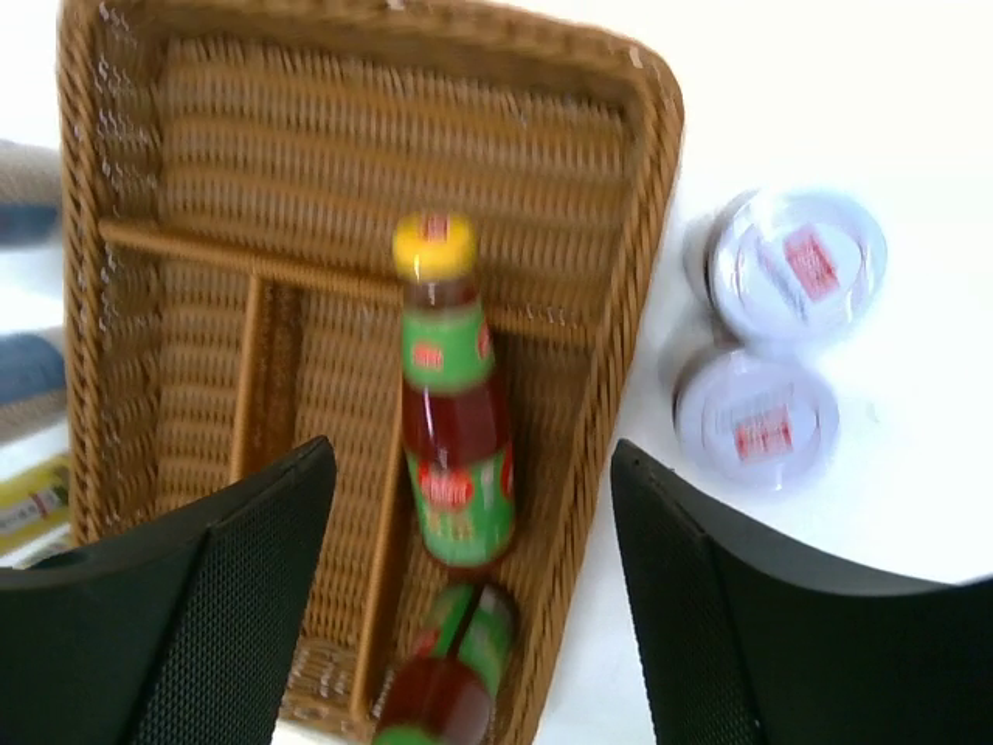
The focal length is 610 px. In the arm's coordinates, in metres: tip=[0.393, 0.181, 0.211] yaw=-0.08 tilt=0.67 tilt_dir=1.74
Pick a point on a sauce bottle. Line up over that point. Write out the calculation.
Sauce bottle: at (456, 419)
Spot straight below the gripper: (543, 345)
Error right in the image ≈ -0.035 m
Error up in the image ≈ -0.030 m
Image right, in the arm's axes = (cos(yaw), sin(yaw)) = (cos(-0.08), sin(-0.08)) = (0.997, -0.080)
Image up, in the arm's axes = (-sin(yaw), cos(yaw)) = (0.080, 0.997)
Move = error right · image right + error up · image up = -0.035 · (0.997, -0.080) + (-0.030) · (0.080, 0.997) = (-0.037, -0.027) m
New position = tip + move = (0.393, 0.181) + (-0.037, -0.027) = (0.356, 0.154) m
Distance to move = √((-0.037)² + (-0.027)²) = 0.046 m
Already lined up (within 0.02 m)? 0.046 ≥ 0.02, so no
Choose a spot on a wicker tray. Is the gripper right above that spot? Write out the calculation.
Wicker tray: at (253, 140)
Spot straight below the gripper: (543, 345)
Error right in the image ≈ -0.170 m
Error up in the image ≈ 0.100 m
Image right, in the arm's axes = (cos(yaw), sin(yaw)) = (cos(-0.08), sin(-0.08)) = (0.997, -0.080)
Image up, in the arm's axes = (-sin(yaw), cos(yaw)) = (0.080, 0.997)
Move = error right · image right + error up · image up = -0.170 · (0.997, -0.080) + 0.100 · (0.080, 0.997) = (-0.161, 0.113) m
New position = tip + move = (0.393, 0.181) + (-0.161, 0.113) = (0.232, 0.294) m
Distance to move = √((-0.161)² + 0.113²) = 0.197 m
Lined up (within 0.02 m)? 0.197 ≥ 0.02, so no
